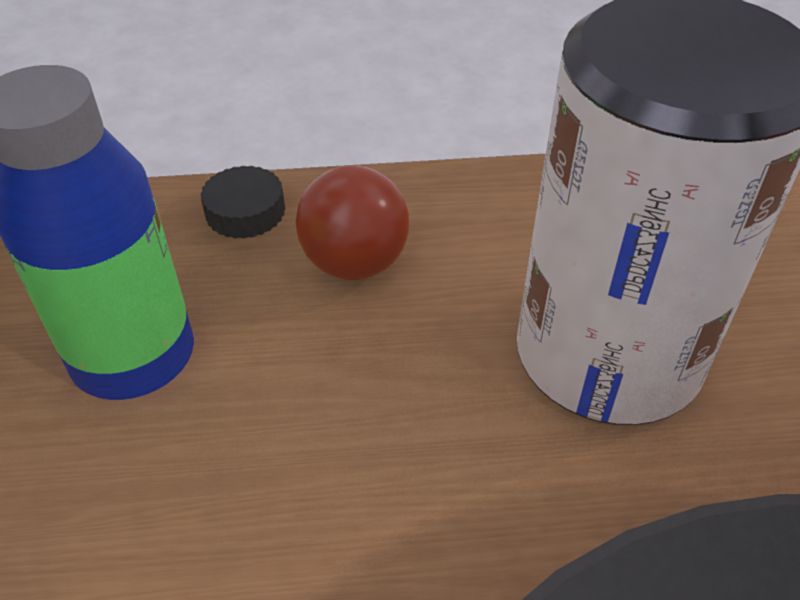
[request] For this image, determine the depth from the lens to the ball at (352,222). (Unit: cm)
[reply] It's 28.8 cm away.
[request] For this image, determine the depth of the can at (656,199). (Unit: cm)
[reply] It's 20.0 cm away.
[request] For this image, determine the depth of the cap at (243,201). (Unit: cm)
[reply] It's 33.3 cm away.
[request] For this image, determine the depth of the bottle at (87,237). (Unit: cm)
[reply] It's 22.8 cm away.
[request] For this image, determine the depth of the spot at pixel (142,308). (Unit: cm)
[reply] It's 25.7 cm away.
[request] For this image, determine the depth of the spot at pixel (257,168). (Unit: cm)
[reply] It's 34.7 cm away.
